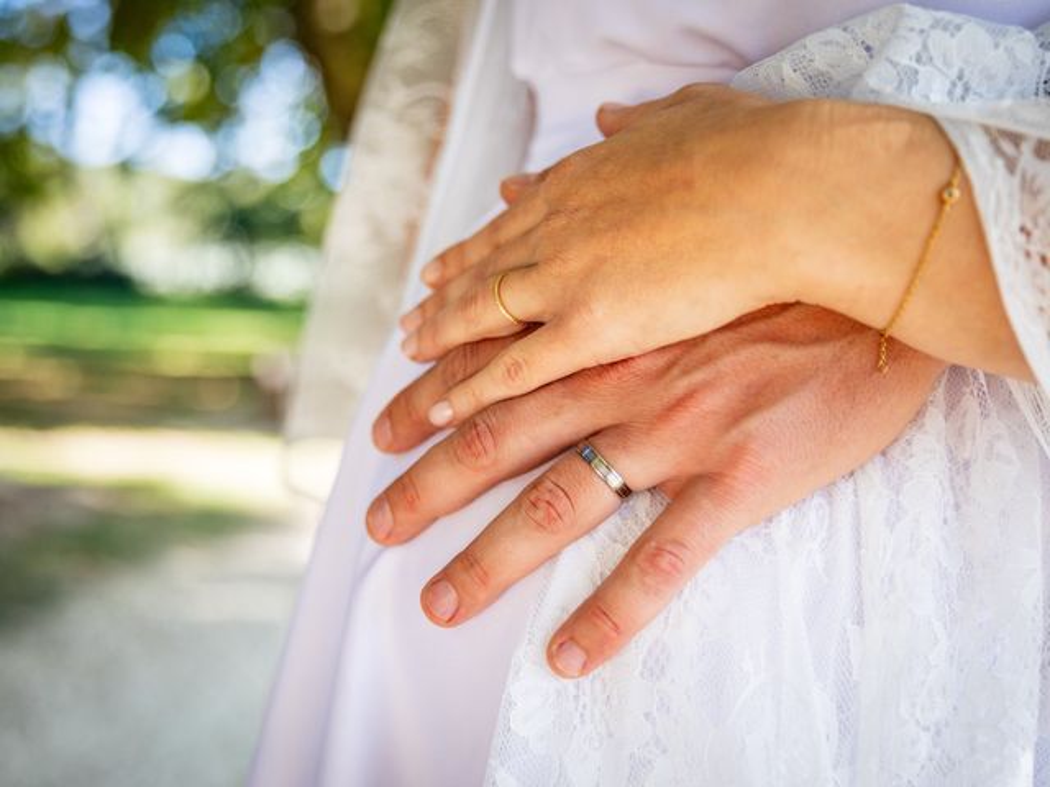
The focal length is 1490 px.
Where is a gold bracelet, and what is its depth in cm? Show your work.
Position in the image: (921, 266)
Endpoints: (878, 369), (960, 164)
Size in pixels = sqrt((960 - 878)^2 + (369 - 164)^2) = 221 px
Physical size ≈ 6.6 cm
Depth = focal length * physical size / size in pixels = 1490 * 6.6 / 221 = 44.5 cm
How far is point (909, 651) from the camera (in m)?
0.483
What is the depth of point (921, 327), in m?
0.464
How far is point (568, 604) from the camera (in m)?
0.503
